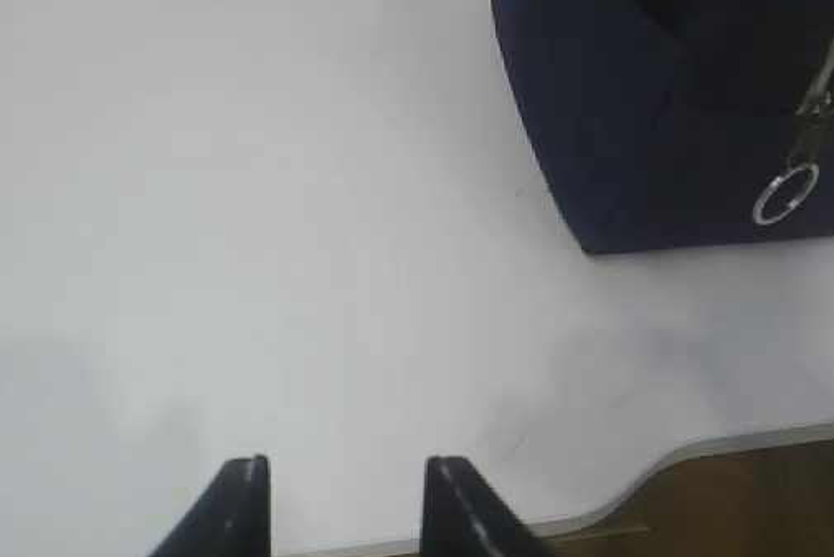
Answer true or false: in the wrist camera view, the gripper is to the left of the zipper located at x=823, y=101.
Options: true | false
true
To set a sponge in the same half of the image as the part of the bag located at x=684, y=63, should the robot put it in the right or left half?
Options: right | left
right
